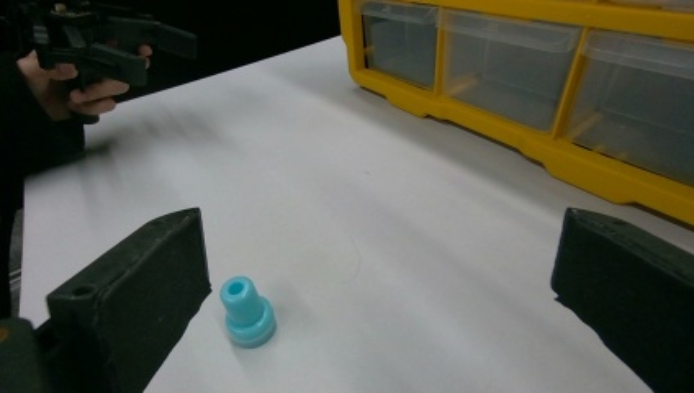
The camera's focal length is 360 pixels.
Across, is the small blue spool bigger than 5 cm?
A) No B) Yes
A

